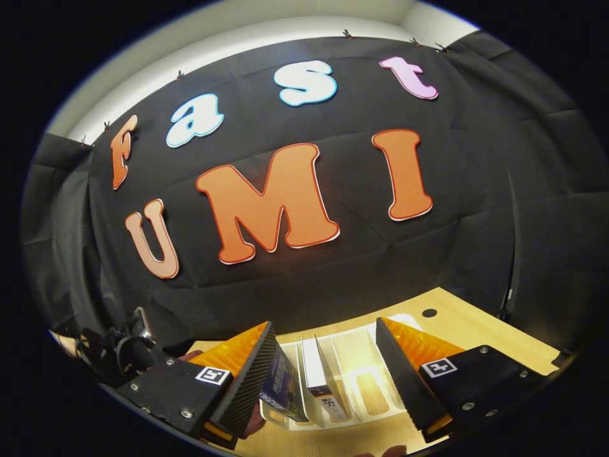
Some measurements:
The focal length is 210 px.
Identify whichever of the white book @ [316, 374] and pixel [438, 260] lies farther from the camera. pixel [438, 260]
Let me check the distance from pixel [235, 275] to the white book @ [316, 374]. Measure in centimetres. approx. 44.1 centimetres
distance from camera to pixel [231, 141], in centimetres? approx. 49.4 centimetres
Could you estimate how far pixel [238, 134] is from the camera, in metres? approx. 0.489 metres
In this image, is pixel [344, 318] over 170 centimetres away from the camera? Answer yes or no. no
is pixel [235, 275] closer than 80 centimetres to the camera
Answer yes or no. yes
